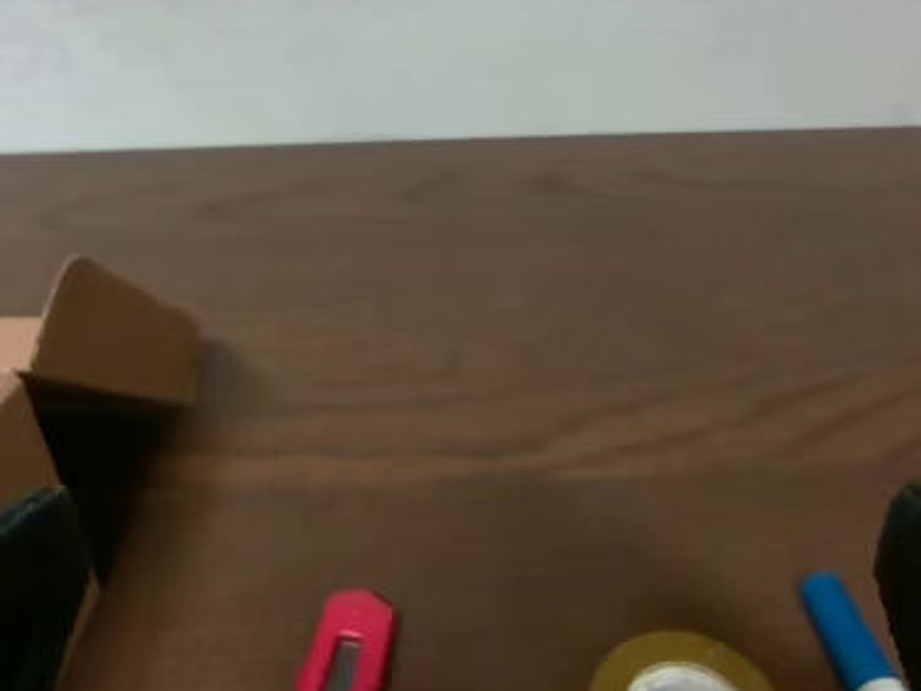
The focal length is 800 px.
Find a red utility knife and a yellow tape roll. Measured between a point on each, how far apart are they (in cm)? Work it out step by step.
Red utility knife: pixel (349, 660), depth ≈ 25.4 cm
Yellow tape roll: pixel (669, 665), depth ≈ 23.7 cm
Offset across the image ≈ 9.9 cm
Depth offset = 25.4 − 23.7 = 1.7 cm
Total distance = √(offset across the image² + depth offset²) = √(9.9² + 1.7²) = 10.0 cm
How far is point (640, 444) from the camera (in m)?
0.34
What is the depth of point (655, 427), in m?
0.35
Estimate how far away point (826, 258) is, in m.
0.47
